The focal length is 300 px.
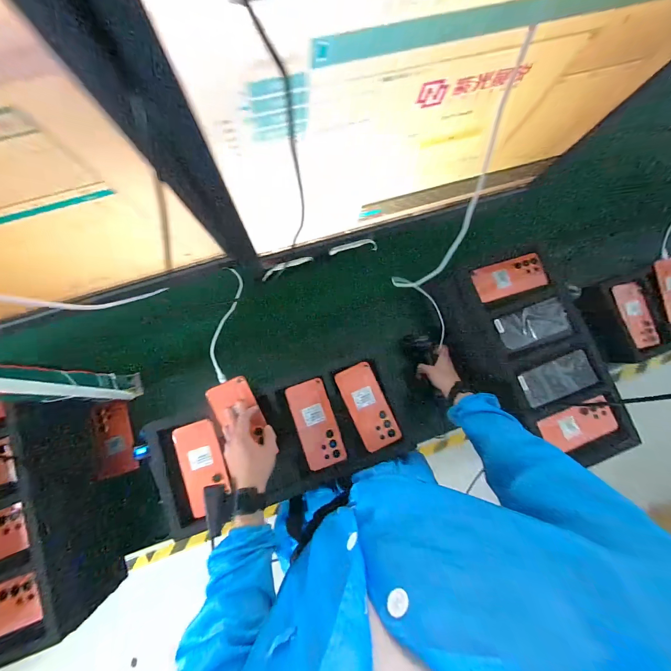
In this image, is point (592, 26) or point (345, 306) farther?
point (345, 306)

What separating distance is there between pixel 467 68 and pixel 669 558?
40.2cm

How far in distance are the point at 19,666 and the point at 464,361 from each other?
2.113m

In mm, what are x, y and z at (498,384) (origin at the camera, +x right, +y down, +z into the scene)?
(349, 105, 650)

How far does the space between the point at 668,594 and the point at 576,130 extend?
40.8 centimetres

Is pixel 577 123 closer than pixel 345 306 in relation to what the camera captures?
Yes

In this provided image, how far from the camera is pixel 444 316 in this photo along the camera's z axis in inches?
29.05

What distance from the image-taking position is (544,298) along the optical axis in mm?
701

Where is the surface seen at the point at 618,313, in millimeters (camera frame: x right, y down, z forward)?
(703, -55, 758)

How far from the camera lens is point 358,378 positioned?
2.087ft

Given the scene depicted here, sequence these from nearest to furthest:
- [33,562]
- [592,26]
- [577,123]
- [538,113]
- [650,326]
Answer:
[592,26]
[538,113]
[577,123]
[33,562]
[650,326]

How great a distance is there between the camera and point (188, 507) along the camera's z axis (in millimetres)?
573

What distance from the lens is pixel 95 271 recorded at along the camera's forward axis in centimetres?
32.9

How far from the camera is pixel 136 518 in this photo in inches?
27.96

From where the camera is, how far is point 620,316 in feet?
2.470

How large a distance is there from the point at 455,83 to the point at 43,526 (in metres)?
0.865

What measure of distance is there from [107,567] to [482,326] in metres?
0.939

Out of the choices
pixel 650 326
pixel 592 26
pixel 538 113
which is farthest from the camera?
pixel 650 326

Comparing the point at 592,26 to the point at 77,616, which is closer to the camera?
the point at 592,26

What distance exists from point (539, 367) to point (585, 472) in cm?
34.2

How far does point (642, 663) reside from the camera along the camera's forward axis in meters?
0.251

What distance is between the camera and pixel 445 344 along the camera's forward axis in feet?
2.414

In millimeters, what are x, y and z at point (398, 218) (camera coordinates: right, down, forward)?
(74, -137, 356)
